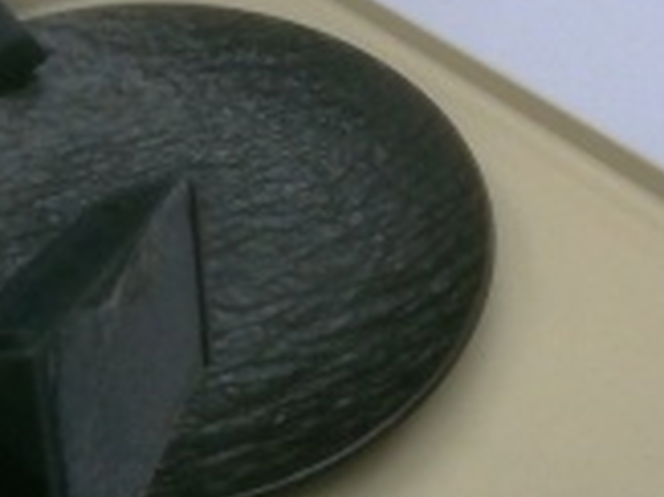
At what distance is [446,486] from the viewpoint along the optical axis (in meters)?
0.24

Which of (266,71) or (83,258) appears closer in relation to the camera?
(83,258)

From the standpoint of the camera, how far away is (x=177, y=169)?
32.2 cm

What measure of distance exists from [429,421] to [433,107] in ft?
0.42

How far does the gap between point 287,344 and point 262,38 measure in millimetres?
156

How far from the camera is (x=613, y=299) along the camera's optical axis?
0.29m

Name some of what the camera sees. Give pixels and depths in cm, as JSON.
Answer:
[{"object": "plate", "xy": [319, 217], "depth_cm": 30.1}, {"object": "tray", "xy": [637, 368], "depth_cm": 26.6}]

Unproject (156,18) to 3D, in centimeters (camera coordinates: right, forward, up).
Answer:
(-7.3, 37.5, 9.7)

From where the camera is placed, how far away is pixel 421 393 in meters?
0.25

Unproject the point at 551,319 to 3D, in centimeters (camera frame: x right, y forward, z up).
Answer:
(7.1, 28.1, -2.3)

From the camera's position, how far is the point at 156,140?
0.33 meters

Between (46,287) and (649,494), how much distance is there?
0.670 ft

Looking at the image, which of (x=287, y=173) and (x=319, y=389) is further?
(x=287, y=173)

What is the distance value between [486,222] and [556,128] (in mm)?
80

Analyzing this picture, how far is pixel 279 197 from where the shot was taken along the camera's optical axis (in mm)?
310

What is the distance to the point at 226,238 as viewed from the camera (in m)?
0.29

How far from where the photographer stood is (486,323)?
0.28m
